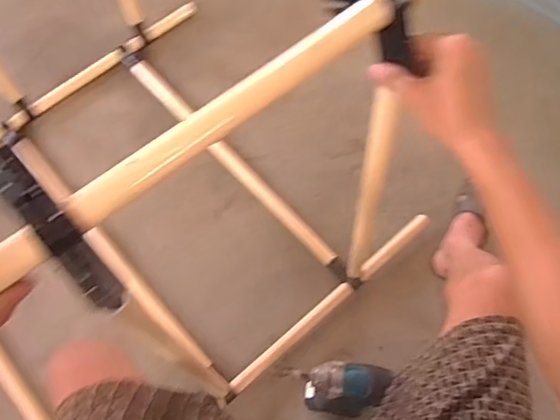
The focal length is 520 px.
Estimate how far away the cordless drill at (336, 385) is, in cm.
91.4
